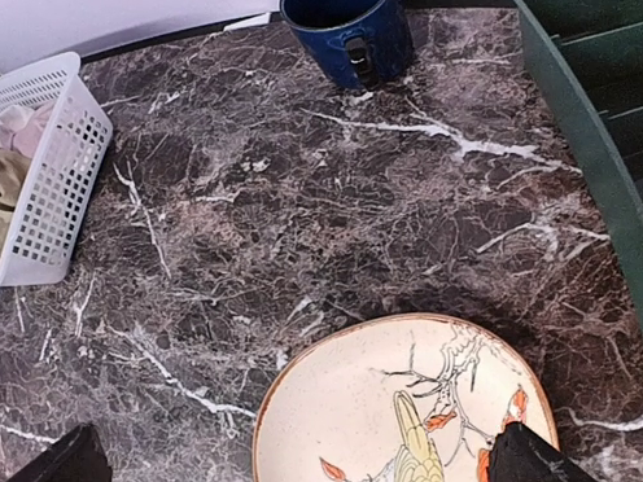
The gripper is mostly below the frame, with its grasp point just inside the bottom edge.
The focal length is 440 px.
How far off is the round cream plate located at x=379, y=424 from whoever took this picture (millimetres)? No need to be exact. -> 267
Please report the left/right offset of the round cream plate located at x=379, y=424 from the gripper. (Unit: millimetres) No need to be exact. -> right: 52
